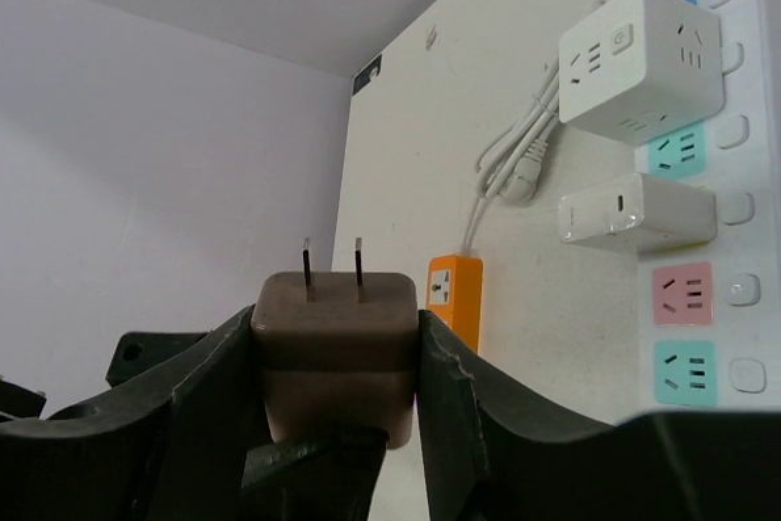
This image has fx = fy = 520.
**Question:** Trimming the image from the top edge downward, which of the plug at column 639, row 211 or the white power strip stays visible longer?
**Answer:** the white power strip

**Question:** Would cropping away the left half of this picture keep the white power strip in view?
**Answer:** yes

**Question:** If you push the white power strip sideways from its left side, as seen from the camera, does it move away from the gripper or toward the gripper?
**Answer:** away from the gripper

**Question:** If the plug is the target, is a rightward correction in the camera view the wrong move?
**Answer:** no

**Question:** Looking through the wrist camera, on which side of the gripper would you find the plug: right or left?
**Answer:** right

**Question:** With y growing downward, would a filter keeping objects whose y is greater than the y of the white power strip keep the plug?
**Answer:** no

